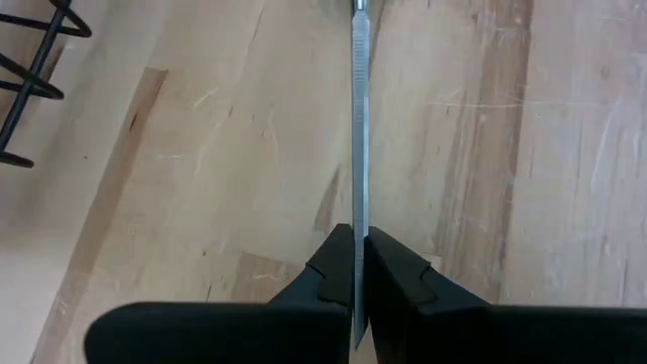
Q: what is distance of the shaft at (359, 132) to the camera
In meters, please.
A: Approx. 0.108 meters
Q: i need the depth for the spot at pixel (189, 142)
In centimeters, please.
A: Approx. 11.3 centimeters
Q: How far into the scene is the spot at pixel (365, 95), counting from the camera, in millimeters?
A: Approx. 111 millimeters
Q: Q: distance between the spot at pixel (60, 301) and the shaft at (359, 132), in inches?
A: Approx. 4.4 inches
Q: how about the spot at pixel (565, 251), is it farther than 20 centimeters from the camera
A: No
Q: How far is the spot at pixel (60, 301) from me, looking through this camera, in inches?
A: Approx. 4.1 inches
